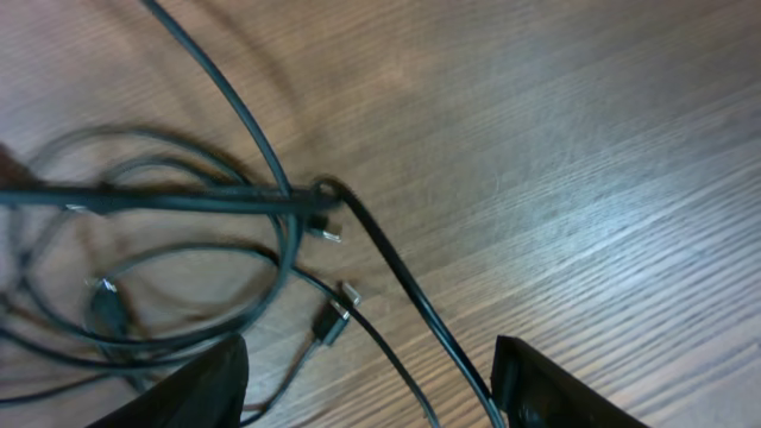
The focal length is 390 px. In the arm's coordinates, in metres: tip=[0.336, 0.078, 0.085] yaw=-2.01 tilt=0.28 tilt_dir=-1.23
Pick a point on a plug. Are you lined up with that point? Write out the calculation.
Plug: at (331, 321)
Going straight down, the gripper lands at: (337, 242)
Offset right in the image ≈ -0.004 m
Offset up in the image ≈ -0.041 m
Image right, in the arm's axes = (cos(yaw), sin(yaw)) = (cos(-2.01), sin(-2.01)) = (-0.425, -0.905)
Image up, in the arm's axes = (-sin(yaw), cos(yaw)) = (0.905, -0.425)
Move = offset right × image right + offset up × image up = -0.004 × (-0.425, -0.905) + (-0.041) × (0.905, -0.425) = (-0.035, 0.021) m
New position = tip + move = (0.336, 0.078) + (-0.035, 0.021) = (0.301, 0.099) m
Length of the move = √((-0.035)² + 0.021²) = 0.041 m
Lined up (within 0.02 m)? 0.041 ≥ 0.02, so no
